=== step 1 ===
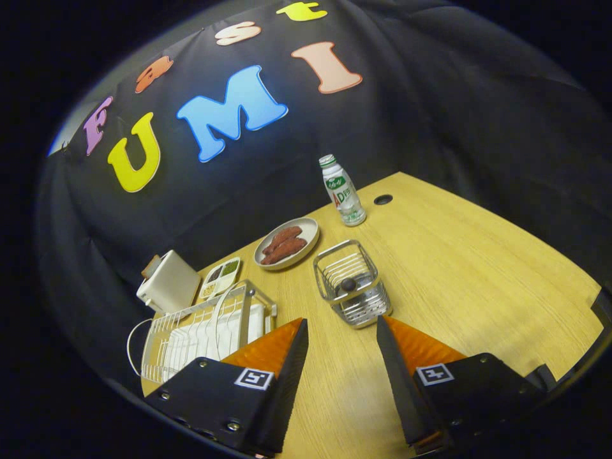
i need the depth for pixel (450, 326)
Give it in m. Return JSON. {"value_m": 0.18}
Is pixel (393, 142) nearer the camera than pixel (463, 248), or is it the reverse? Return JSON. {"value": "pixel (463, 248)"}
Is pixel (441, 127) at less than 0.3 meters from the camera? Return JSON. {"value": false}
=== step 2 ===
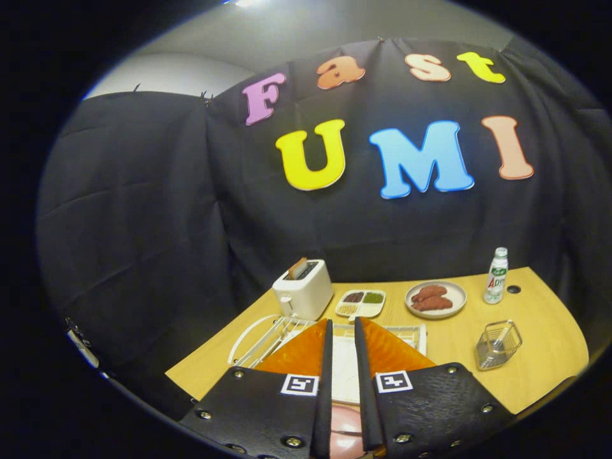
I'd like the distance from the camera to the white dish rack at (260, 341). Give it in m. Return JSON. {"value_m": 0.44}
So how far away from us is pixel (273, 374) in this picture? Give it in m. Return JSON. {"value_m": 0.07}
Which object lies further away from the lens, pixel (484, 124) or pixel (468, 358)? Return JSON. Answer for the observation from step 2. {"value": "pixel (484, 124)"}
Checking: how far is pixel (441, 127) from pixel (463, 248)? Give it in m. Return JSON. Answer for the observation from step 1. {"value_m": 0.62}
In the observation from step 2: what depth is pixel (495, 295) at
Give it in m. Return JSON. {"value_m": 0.39}
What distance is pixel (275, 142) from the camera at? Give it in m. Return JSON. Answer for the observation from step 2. {"value_m": 0.87}
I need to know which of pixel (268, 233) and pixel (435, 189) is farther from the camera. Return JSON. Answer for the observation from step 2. {"value": "pixel (268, 233)"}
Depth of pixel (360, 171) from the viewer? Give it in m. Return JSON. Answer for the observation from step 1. {"value_m": 0.69}
